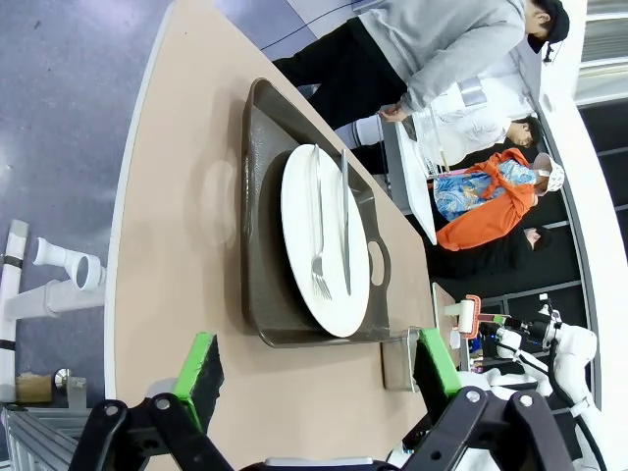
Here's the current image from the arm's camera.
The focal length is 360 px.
In this picture, how far from the camera is the point at [184, 356]? Answer: roughly 24 centimeters
what depth is the point at [140, 274] at Answer: roughly 22 centimeters
What depth would a depth sensor at the camera report for the point at [347, 345]? Answer: roughly 51 centimeters
